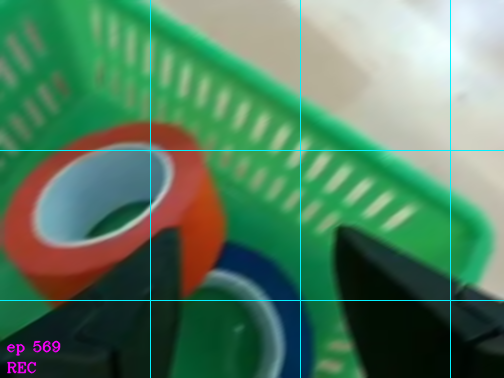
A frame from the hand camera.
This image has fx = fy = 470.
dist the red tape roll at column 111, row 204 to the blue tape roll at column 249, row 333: 64 mm
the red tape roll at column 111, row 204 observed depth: 153 mm
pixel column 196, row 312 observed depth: 162 mm
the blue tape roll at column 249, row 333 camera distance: 161 mm
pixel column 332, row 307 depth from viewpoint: 164 mm
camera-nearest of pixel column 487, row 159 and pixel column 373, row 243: pixel column 373, row 243
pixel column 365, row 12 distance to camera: 220 mm
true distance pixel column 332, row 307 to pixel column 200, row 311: 45 mm
